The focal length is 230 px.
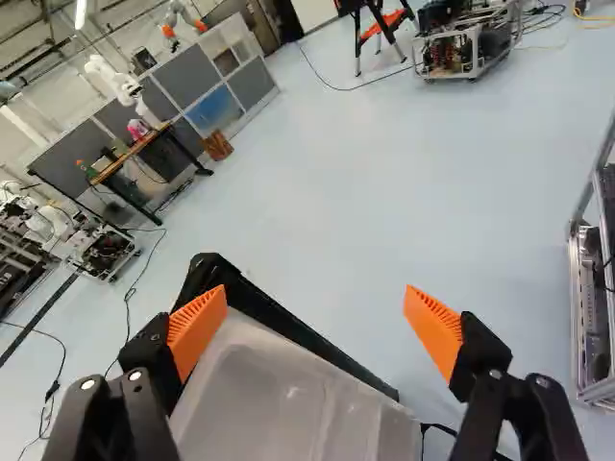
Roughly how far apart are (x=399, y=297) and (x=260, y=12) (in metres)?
10.26

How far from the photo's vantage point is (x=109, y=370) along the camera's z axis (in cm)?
148.6

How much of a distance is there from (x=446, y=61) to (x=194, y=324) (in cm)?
230.0

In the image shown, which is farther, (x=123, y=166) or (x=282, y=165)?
(x=123, y=166)

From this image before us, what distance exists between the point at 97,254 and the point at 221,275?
286.5 centimetres

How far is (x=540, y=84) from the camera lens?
1.34 m

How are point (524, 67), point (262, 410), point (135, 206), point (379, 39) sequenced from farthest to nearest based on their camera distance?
point (379, 39)
point (135, 206)
point (524, 67)
point (262, 410)

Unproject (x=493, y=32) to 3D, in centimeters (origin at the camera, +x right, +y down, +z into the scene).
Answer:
(113.8, -134.2, 142.3)

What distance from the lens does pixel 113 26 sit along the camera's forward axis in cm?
474.0

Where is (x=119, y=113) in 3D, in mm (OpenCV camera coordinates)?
(-2282, -1459, 2597)

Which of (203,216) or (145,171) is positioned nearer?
(203,216)

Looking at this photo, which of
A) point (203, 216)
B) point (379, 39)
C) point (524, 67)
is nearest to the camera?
point (524, 67)

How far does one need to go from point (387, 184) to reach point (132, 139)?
3100 millimetres

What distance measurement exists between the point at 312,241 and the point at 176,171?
271.6cm

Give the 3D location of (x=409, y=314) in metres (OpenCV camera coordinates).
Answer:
(0.071, 0.057, 0.175)

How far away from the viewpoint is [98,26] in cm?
457.7

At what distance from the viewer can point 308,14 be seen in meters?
6.71

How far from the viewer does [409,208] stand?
1206 mm

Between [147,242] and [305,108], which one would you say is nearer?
[147,242]

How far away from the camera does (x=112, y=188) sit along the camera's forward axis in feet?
8.27

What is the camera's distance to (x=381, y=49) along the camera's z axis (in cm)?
303.2

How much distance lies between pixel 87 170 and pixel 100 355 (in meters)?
2.01

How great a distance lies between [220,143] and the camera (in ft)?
9.73
